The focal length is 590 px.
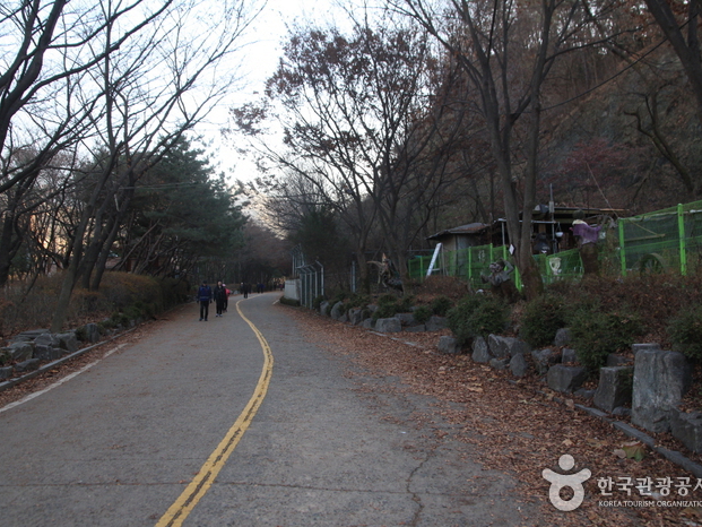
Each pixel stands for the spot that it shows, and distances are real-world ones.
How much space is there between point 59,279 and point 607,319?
69.8 ft

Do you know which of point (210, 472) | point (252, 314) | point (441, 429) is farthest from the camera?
point (252, 314)

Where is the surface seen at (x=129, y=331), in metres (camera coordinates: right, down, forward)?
(-8.29, 2.56, 21.78)

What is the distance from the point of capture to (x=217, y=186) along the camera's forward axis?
38558mm

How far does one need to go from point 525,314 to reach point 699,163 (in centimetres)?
2061

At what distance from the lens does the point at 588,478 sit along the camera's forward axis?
536 cm

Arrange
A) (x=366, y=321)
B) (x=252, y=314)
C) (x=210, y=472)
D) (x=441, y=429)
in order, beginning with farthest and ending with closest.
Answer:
(x=252, y=314)
(x=366, y=321)
(x=441, y=429)
(x=210, y=472)

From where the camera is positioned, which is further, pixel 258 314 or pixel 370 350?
pixel 258 314

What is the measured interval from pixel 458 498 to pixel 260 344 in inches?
462

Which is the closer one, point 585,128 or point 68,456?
point 68,456

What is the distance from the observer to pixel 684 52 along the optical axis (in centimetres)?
933

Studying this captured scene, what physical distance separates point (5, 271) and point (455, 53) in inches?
713

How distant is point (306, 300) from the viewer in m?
38.3

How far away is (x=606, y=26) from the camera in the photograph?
17015 millimetres

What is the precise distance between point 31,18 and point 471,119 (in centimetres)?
1375

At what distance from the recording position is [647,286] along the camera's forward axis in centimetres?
850

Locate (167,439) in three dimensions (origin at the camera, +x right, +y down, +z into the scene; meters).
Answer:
(-2.05, 1.97, 6.54)

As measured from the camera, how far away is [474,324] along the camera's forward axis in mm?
11564

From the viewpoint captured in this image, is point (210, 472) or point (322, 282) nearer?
point (210, 472)

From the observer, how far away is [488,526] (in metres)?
4.37

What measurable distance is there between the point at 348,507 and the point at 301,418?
115 inches

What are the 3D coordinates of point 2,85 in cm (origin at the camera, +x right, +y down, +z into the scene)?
(-689, -352, 1145)

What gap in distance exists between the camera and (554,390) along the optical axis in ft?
27.9
